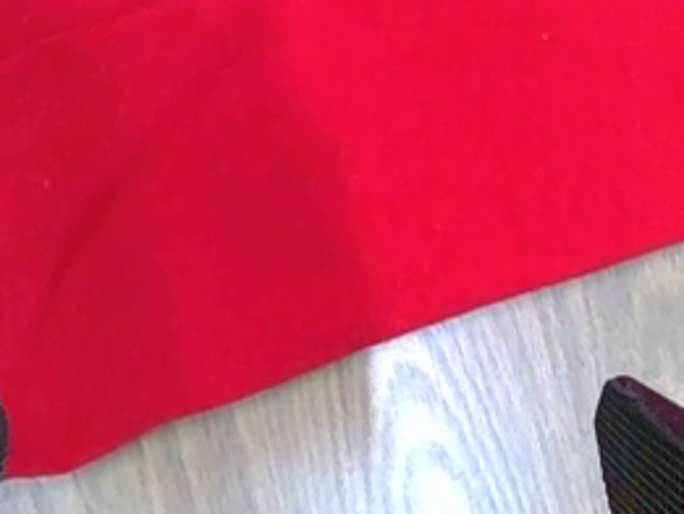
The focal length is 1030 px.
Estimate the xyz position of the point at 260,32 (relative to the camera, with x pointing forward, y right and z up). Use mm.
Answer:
(242, -19, 53)

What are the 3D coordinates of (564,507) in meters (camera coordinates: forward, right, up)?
(0.260, 0.056, -0.063)

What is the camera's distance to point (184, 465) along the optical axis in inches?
9.66

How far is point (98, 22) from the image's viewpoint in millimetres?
237

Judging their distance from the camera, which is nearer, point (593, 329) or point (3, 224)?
point (3, 224)

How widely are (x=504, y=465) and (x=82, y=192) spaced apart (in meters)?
0.12

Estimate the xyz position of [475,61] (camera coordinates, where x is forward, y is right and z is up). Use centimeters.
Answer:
(25.0, 3.2, 4.7)

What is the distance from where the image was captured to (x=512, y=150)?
0.826 feet

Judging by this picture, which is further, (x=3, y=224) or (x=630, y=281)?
(x=630, y=281)

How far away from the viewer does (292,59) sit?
243 millimetres

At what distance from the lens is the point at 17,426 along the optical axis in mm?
236

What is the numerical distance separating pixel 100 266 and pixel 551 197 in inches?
4.32

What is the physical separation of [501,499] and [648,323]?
5.8cm

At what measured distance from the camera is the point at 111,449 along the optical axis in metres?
0.24

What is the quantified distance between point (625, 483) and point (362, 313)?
4.61 inches

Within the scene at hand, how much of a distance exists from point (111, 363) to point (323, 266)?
55 millimetres

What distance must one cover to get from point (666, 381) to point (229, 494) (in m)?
0.11

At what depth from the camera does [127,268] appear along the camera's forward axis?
0.786 feet

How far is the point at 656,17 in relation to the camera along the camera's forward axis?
0.843 feet

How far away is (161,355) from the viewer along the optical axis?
24.1 cm
